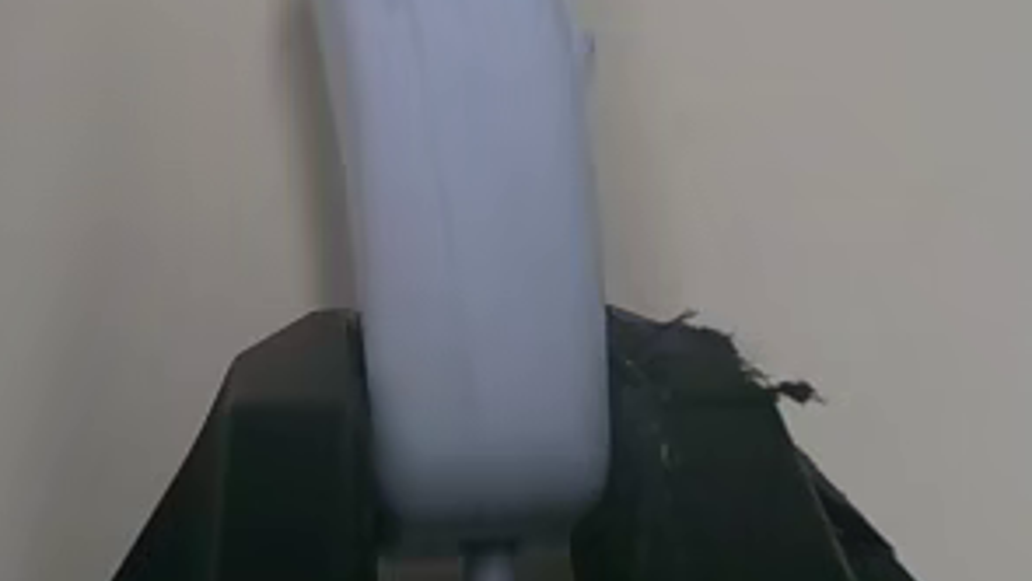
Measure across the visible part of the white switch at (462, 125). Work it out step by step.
Physical span ~ 1.4 cm
Opposite edges: (340, 144), (582, 107)
Span in the image = sqrt((582 - 340)**2 + (144 - 107)**2) = 245 px
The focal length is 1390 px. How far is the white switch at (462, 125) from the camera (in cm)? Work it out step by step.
Distance = focal length * physical span / span in the image = 1390 * 1.4 / 245 = 7.9 cm
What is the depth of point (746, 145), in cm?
11.8
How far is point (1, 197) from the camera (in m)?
0.124
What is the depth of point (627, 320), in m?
0.083
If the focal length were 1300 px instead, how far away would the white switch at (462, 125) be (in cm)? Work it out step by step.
Distance = focal length * physical span / span in the image = 1300 * 1.4 / 245 = 7.4 cm
